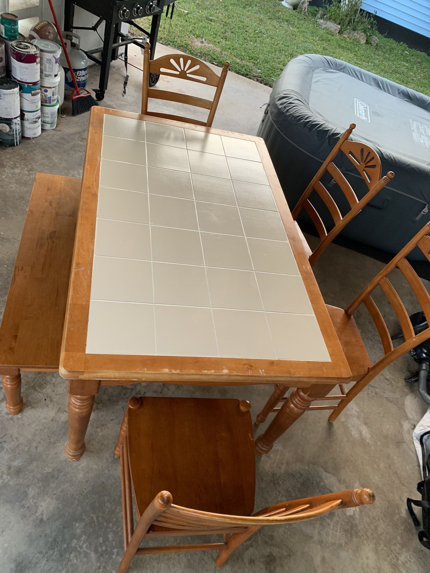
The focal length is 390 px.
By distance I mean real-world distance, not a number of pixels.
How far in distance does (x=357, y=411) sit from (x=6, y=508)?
1.63m

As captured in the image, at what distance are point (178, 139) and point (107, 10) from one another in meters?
1.88

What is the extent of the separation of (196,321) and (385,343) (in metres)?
0.91

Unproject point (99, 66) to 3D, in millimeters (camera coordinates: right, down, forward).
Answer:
(-1169, -2231, 3992)

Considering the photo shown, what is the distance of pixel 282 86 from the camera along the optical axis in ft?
10.1

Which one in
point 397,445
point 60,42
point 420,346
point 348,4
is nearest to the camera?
point 397,445

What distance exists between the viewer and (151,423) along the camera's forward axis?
1268mm

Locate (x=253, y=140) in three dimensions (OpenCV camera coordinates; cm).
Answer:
(21, -77, 208)

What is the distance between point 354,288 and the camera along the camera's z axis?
9.04 ft

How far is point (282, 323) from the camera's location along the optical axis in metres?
1.25

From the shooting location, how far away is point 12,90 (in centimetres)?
249

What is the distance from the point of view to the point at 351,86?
3.90 m

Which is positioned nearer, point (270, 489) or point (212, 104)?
point (270, 489)

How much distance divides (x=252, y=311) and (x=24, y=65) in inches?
93.1

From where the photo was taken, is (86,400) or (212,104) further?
(212,104)

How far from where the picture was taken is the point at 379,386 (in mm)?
2205

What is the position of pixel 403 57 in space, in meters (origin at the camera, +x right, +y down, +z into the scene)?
(3.55, -4.30, 7.41)

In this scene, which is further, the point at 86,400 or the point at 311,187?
the point at 311,187

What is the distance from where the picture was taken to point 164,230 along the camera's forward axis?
139cm

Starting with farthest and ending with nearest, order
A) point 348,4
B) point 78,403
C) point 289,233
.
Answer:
1. point 348,4
2. point 289,233
3. point 78,403

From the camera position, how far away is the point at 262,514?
3.43 ft

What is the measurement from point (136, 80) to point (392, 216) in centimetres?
288

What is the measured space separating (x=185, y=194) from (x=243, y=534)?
1.20 meters
